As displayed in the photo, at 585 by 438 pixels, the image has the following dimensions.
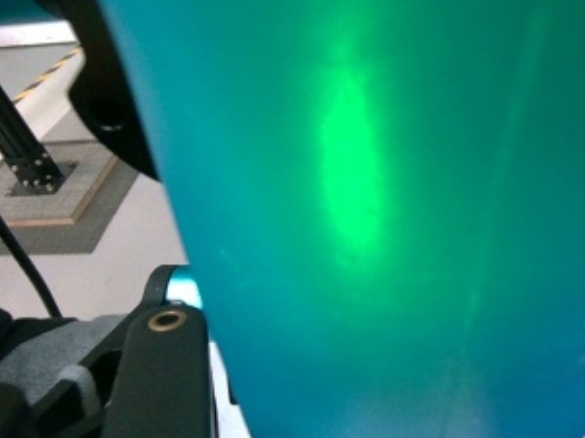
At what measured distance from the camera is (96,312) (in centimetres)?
102.5

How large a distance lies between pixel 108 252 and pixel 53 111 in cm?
94.0

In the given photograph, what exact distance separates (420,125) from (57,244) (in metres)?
1.35

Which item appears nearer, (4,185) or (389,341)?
(389,341)

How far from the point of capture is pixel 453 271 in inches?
1.83

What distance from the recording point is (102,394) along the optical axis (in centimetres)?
8.3

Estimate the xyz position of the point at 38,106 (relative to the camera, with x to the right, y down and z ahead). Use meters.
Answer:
(-1.069, -0.480, 1.894)

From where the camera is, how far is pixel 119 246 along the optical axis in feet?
3.89

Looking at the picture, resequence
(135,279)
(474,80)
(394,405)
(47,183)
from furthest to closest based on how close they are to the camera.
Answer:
1. (47,183)
2. (135,279)
3. (394,405)
4. (474,80)

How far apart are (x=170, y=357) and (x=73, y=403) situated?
21 millimetres

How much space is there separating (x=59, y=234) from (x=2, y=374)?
3.530 feet

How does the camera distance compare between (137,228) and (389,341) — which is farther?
(137,228)

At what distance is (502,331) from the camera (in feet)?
0.17

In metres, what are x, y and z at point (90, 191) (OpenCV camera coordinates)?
(-0.607, -0.083, 1.346)

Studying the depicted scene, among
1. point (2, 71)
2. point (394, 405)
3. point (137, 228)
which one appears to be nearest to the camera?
point (394, 405)

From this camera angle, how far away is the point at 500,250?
45 mm

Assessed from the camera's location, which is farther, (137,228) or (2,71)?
(2,71)

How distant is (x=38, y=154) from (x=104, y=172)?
181 millimetres

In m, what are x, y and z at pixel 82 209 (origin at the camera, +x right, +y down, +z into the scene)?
(-0.612, -0.029, 1.308)

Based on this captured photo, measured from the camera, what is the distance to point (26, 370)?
28.7cm

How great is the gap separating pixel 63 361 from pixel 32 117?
1.81m

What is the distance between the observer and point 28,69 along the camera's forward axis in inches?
88.56

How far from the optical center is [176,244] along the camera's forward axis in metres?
1.16
